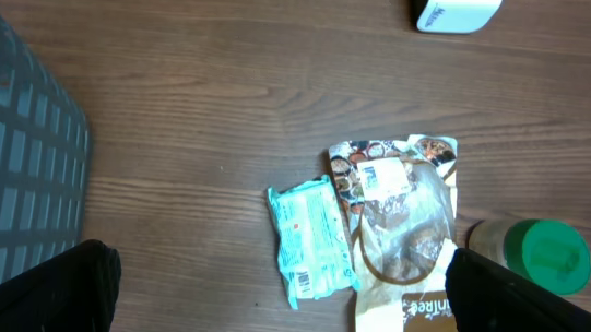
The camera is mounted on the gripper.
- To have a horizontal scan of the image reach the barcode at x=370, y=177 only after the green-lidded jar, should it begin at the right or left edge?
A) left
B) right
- B
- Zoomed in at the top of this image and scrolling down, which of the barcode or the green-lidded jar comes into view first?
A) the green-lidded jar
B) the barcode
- B
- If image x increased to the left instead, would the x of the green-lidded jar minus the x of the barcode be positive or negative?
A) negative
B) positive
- A
